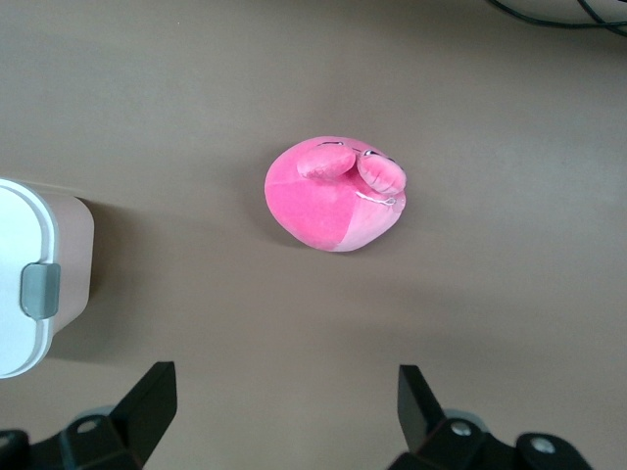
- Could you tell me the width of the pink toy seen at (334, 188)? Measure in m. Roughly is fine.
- roughly 0.17 meters
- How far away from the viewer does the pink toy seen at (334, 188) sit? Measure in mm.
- roughly 429 millimeters
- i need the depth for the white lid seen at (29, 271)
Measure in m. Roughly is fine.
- roughly 0.42 meters
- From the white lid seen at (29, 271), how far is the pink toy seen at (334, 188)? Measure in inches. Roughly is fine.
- roughly 14 inches
